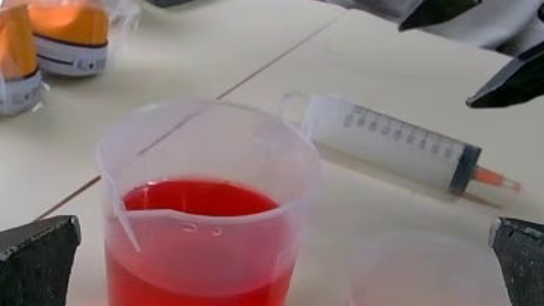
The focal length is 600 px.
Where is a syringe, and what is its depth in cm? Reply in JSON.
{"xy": [432, 159], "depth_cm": 41.4}
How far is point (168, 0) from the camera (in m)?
0.66
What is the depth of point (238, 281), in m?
0.23
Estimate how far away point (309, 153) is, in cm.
25.9
